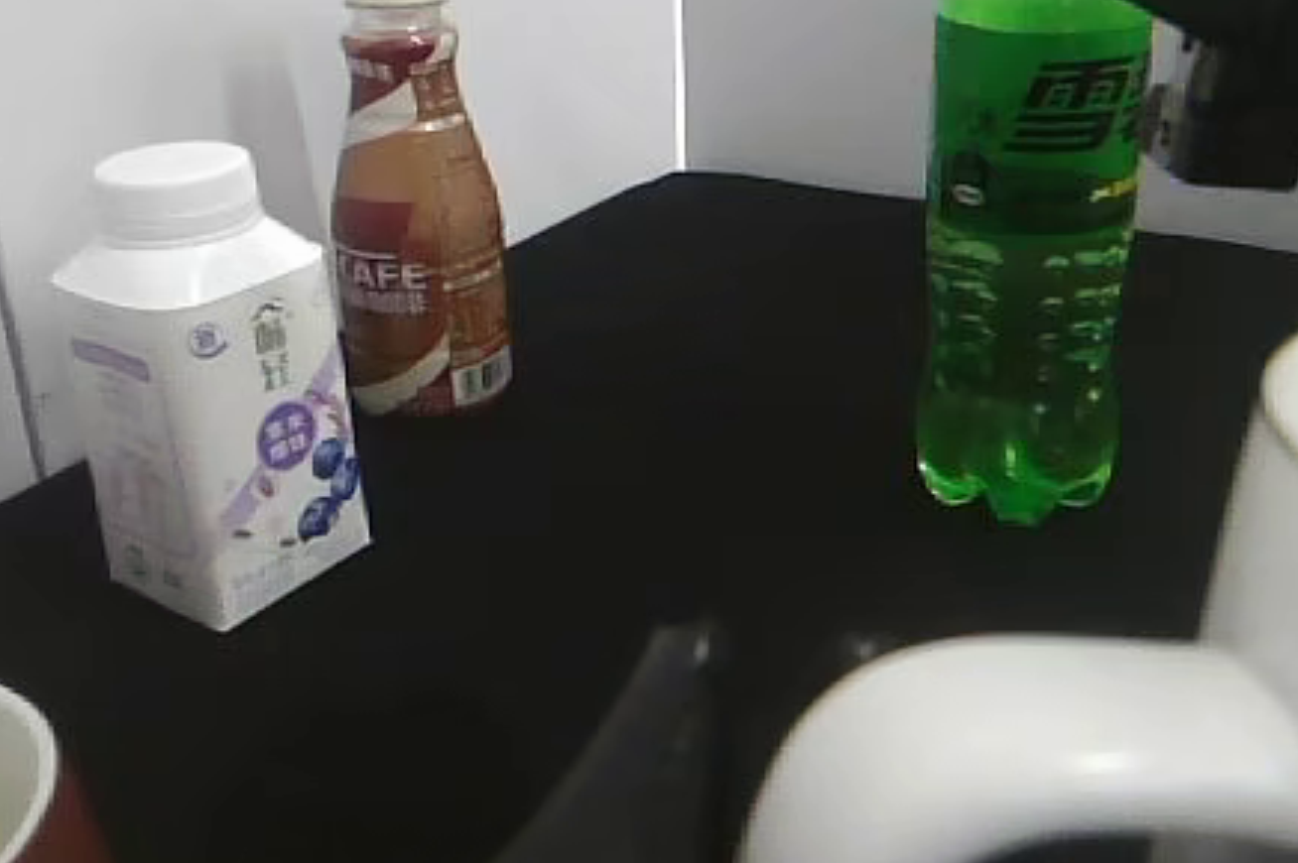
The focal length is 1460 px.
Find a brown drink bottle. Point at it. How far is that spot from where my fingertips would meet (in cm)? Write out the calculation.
Where the fingertips would meet: pixel (774, 776), depth: about 12.0 cm
Brown drink bottle: pixel (418, 185), depth: about 49.1 cm
Forward = object depth - fingertip depth = 49.1 - 12.0 = 37.1 cm
Right of the fingertips: about -11.1 cm
Down from the fingertips: about -8.8 cm
Total distance = sqrt(forward^2 + right^2 + down^2) = sqrt(37.1^2 + (-11.1)^2 + (-8.8)^2) = 39.7 cm
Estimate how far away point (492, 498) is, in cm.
49.7
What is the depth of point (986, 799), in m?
0.075
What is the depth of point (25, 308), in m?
0.454
